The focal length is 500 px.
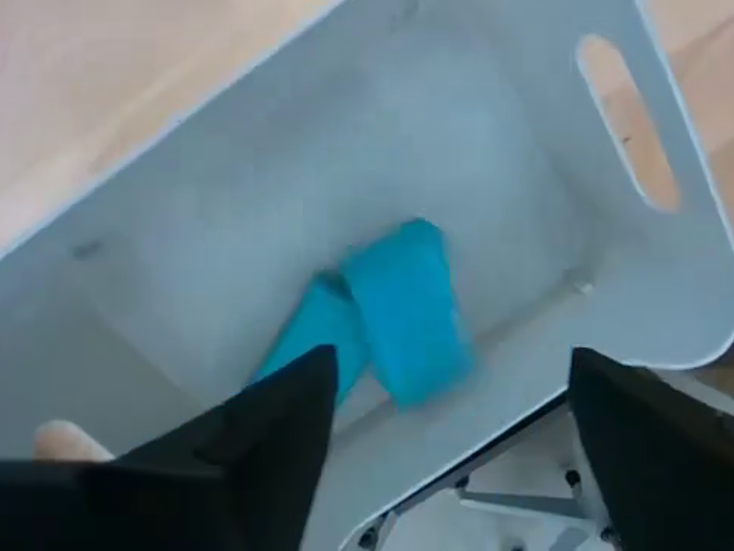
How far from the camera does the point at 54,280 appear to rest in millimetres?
197

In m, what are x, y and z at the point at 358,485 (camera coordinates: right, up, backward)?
(-0.003, -0.082, -0.193)

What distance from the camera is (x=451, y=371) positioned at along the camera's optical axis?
8.02 inches

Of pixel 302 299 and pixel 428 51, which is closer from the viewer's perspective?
pixel 428 51

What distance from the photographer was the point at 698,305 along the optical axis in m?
0.15

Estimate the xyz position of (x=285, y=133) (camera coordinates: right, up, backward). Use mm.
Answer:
(-30, 53, -188)

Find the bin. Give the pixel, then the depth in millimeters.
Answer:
(219,216), 196 millimeters

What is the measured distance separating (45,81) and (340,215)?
4.31 inches

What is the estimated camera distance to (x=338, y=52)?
0.18 metres

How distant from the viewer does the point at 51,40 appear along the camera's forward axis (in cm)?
17.2

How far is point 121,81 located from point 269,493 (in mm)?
162

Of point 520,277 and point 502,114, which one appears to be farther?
point 520,277

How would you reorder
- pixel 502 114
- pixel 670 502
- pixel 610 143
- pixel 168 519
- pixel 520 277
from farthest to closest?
pixel 520 277
pixel 502 114
pixel 610 143
pixel 670 502
pixel 168 519

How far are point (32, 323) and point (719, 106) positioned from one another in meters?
0.30

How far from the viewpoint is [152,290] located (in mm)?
203

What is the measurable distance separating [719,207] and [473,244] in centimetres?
9.7

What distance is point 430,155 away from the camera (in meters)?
0.20

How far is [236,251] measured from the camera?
0.20m
